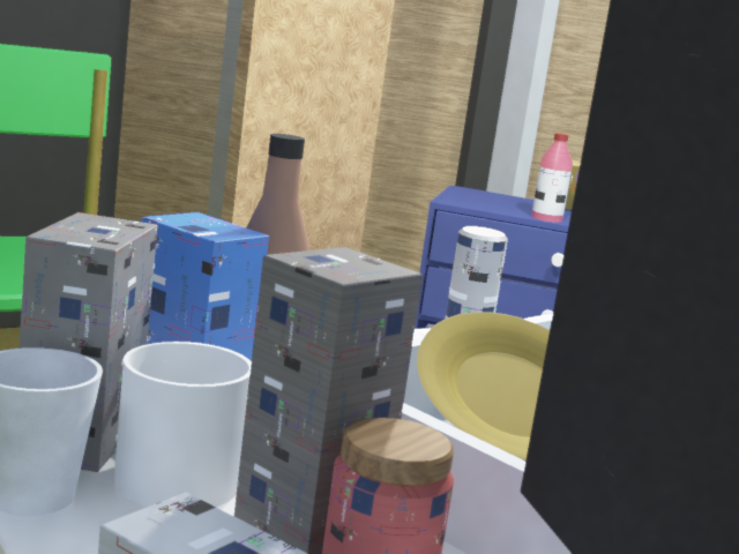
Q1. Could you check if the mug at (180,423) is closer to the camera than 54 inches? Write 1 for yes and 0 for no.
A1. 1

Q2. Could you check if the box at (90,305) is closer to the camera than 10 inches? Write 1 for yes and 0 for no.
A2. 0

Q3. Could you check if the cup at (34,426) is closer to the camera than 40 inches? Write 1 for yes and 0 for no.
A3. 1

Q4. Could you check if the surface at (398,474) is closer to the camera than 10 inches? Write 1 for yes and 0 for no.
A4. 0

